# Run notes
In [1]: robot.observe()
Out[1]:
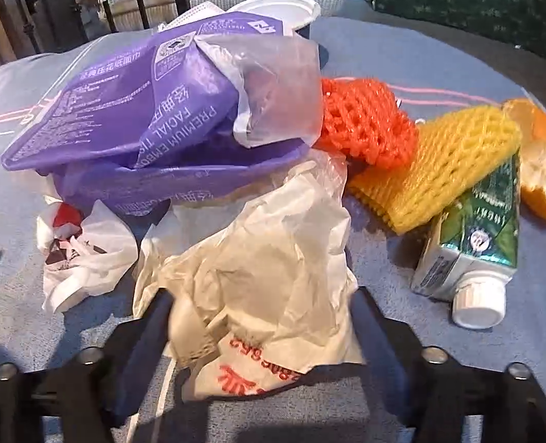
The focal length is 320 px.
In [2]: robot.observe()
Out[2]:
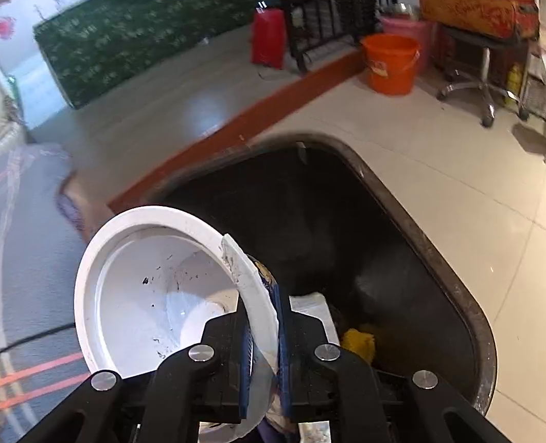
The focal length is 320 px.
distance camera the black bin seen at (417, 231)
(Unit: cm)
Looks like 19.3 cm.

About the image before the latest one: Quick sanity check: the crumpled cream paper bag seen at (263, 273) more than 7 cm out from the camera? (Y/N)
Y

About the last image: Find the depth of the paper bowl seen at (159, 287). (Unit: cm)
13.8 cm, roughly.

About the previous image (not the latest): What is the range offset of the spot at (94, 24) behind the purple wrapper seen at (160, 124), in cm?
105.8 cm, approximately.

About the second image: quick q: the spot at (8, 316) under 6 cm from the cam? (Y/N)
N

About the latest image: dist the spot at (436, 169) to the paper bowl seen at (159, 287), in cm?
Best guess: 112.0 cm.

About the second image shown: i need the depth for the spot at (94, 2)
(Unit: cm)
The camera is 152.9 cm from the spot at (94, 2).

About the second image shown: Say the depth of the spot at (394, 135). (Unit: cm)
I'd estimate 119.8 cm.

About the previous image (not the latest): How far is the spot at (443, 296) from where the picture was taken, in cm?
The depth is 14.5 cm.

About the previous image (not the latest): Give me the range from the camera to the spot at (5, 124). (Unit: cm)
I'd say 29.5 cm.

